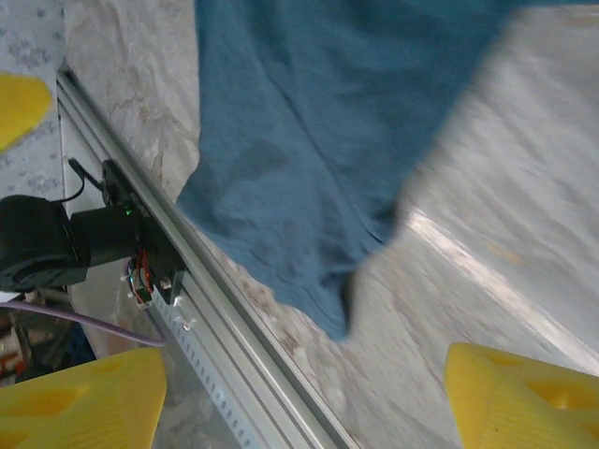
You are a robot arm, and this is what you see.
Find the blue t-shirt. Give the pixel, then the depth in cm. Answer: x=318, y=140, 18.7 centimetres
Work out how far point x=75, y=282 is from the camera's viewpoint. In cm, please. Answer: About 38.1 centimetres
